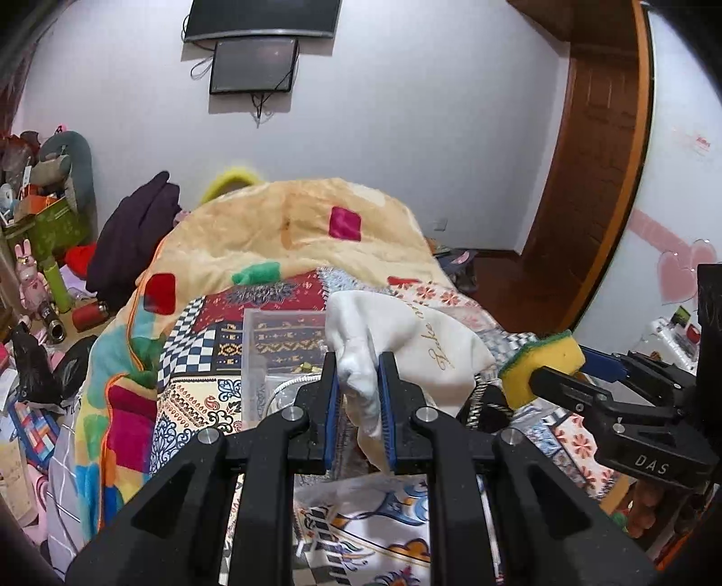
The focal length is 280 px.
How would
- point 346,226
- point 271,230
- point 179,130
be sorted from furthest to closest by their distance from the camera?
point 179,130, point 346,226, point 271,230

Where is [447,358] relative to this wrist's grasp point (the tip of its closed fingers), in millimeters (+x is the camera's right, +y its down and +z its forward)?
(46, 1, 11)

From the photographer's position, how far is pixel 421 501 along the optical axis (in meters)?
0.177

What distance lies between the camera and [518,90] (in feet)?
4.260

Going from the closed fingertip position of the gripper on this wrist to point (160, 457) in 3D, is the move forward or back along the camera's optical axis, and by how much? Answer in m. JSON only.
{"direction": "forward", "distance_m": 0.027}

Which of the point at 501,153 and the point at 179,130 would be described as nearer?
the point at 179,130

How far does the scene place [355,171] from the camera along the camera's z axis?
143.0cm

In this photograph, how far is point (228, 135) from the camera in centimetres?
110.3

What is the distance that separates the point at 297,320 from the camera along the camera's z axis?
24.9 centimetres

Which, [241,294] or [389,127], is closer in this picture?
[241,294]

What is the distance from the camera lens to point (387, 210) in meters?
0.761

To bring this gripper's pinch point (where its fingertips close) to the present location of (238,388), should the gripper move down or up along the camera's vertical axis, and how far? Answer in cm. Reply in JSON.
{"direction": "down", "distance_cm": 6.2}

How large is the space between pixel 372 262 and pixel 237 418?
17.93 inches

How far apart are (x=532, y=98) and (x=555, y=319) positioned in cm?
159.4

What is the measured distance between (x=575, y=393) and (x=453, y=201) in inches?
70.94

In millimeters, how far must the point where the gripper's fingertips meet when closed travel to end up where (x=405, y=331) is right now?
26

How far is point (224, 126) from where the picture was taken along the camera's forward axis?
42.02 inches

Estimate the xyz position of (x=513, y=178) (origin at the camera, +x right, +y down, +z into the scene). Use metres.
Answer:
(1.133, -0.838, 1.723)

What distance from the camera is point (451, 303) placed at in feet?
1.806

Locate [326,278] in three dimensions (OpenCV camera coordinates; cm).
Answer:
(-6.0, -2.2, 47.4)

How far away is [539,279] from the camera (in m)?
1.919

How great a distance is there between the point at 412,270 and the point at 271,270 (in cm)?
32.7

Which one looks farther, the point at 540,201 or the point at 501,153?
the point at 540,201

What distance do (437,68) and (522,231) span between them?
1496mm

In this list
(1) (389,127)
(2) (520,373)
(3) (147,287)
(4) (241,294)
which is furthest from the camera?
(1) (389,127)

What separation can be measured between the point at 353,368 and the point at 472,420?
10.6 centimetres

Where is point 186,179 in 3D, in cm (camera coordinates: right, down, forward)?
(-91.5, -58.4, 114.9)
